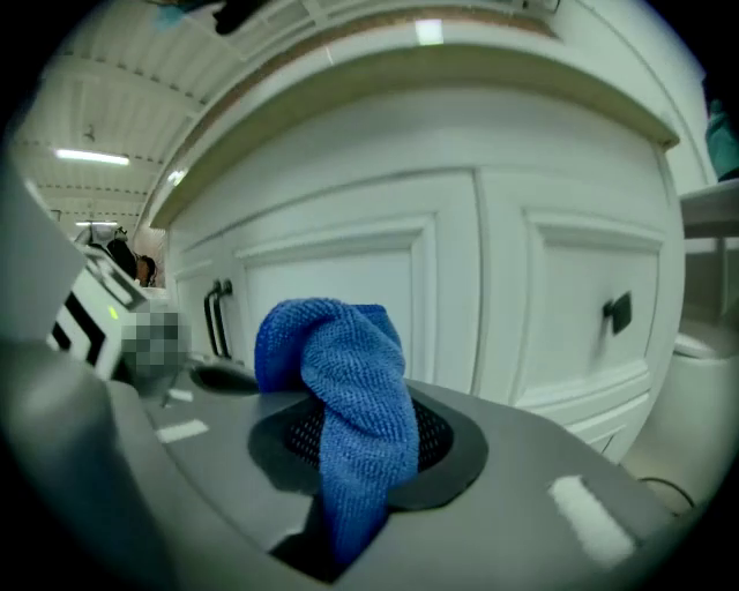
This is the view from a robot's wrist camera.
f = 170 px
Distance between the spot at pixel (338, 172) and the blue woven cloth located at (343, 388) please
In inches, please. 6.5
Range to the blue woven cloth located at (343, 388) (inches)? 2.5
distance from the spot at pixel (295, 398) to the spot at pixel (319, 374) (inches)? 0.8
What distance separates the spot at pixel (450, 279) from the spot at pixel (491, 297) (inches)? 1.3
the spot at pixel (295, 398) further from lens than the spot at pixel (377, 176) No
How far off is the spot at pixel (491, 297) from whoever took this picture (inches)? 4.5
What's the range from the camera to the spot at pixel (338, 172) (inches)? 5.4
